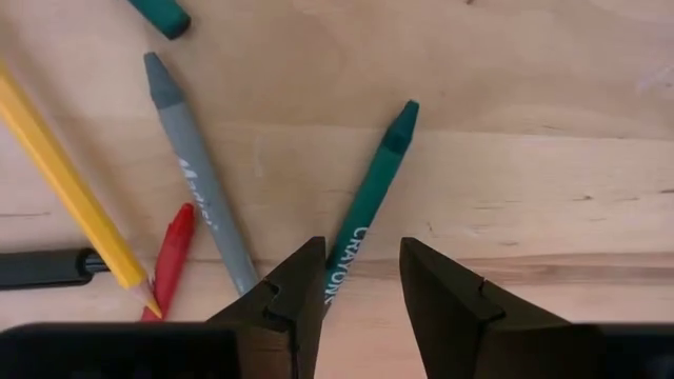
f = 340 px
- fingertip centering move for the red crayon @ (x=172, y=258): 2.4 inches left, then 0.1 inches down
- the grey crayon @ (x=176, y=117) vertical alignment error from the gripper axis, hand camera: 1.7 inches up
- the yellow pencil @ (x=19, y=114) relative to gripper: 3.6 inches left, then 1.7 inches up, then 0.3 inches back
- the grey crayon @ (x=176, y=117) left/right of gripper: left
